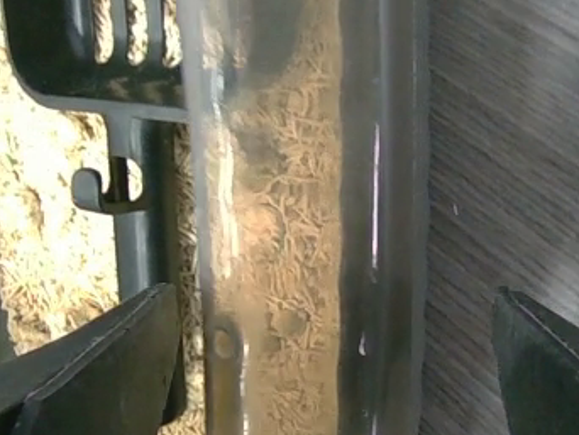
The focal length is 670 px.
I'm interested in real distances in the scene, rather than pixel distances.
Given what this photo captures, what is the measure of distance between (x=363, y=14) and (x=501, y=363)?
7.6 centimetres

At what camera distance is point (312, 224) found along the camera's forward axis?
0.124 m

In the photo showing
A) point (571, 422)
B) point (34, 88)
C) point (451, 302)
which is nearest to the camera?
point (571, 422)

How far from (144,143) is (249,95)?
9.3cm

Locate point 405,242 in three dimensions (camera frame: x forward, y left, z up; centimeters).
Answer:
(13.5, -2.4, -0.5)

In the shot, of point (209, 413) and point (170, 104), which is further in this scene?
point (170, 104)

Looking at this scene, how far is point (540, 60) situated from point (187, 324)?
140 millimetres

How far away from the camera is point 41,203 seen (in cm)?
28.2

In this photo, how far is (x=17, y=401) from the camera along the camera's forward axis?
84mm

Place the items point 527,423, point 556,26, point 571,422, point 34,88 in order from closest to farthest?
1. point 571,422
2. point 527,423
3. point 556,26
4. point 34,88

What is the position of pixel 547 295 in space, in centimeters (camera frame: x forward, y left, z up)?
(17.5, -7.0, -2.1)

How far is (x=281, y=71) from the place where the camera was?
0.121 meters

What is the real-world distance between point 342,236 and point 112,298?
0.158 metres

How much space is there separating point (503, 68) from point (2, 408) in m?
0.150

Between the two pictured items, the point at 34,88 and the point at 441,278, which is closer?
the point at 441,278

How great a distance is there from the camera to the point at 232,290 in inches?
5.02

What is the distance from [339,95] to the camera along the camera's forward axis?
12.2cm

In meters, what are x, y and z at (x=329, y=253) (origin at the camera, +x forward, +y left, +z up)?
(0.125, -0.008, -0.007)

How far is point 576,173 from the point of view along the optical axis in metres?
0.169

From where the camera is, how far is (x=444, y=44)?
7.46 inches

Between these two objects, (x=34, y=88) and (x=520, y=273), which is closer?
(x=520, y=273)

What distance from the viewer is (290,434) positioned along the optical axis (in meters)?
0.130
